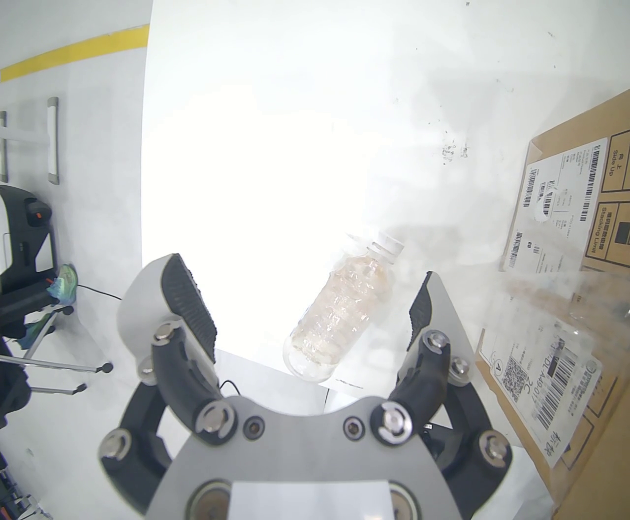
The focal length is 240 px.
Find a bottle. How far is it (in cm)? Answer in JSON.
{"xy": [357, 287], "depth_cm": 27.5}
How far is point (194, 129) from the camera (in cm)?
30.4
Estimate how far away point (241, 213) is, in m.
0.31
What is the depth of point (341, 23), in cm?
23.2
